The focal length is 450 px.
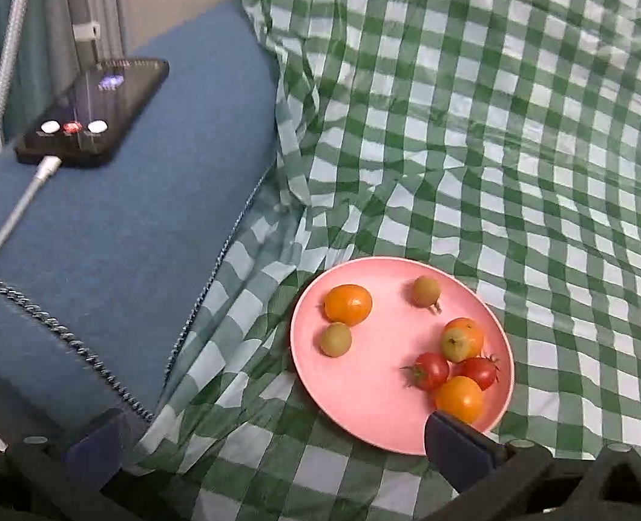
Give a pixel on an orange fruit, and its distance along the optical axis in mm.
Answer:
(458, 399), 324 mm

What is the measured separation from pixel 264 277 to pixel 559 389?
0.975ft

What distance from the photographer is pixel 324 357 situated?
14.31 inches

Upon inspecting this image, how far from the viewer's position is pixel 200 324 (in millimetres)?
330

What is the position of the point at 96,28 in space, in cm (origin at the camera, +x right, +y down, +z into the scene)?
(-37.0, -41.2, 63.0)

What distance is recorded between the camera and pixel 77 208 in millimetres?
240

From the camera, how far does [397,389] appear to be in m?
0.353

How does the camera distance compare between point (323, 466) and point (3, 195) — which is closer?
point (3, 195)

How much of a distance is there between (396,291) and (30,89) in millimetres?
715

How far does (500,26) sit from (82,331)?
2.170ft

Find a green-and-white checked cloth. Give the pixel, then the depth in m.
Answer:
(505,155), 0.628 m

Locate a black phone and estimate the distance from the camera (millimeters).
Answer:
(94,110), 291 millimeters

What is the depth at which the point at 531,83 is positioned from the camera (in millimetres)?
599

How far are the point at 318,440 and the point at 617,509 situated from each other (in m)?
0.274

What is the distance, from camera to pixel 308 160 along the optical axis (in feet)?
1.802

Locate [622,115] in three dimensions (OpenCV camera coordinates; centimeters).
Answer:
(50.0, -24.9, 59.3)

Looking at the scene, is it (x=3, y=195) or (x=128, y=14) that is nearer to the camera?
(x=3, y=195)

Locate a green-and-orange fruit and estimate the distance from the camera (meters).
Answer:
(461,338), 0.366 meters

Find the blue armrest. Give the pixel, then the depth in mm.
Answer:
(100, 276), 231 mm

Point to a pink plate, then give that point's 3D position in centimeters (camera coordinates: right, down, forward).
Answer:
(372, 385), at (4.3, 10.0, 35.3)

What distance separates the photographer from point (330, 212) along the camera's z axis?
0.469 m

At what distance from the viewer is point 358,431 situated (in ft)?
1.035

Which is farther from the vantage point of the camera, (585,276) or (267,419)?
(585,276)
